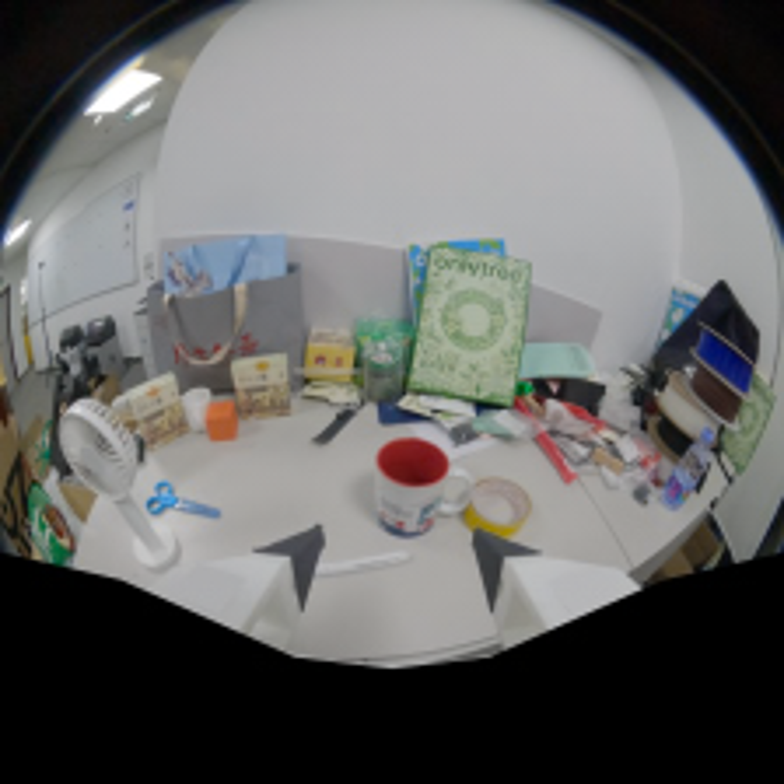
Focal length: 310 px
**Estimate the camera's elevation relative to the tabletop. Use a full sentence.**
The camera is 322 mm above the tabletop.

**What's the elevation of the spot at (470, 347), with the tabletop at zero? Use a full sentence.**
The spot at (470, 347) is 123 mm above the tabletop.

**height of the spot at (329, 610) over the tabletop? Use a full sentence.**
Measured up from the tabletop, the spot at (329, 610) is at 0 mm.

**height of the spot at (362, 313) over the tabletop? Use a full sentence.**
Measured up from the tabletop, the spot at (362, 313) is at 138 mm.

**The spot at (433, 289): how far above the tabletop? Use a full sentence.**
The spot at (433, 289) is 215 mm above the tabletop.

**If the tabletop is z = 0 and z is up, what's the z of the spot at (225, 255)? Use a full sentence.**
The spot at (225, 255) is 289 mm above the tabletop.

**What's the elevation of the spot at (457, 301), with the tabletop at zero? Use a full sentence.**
Measured up from the tabletop, the spot at (457, 301) is at 199 mm.

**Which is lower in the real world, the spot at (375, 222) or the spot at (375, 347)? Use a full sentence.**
Of the spot at (375, 222) and the spot at (375, 347), the spot at (375, 347) is lower.

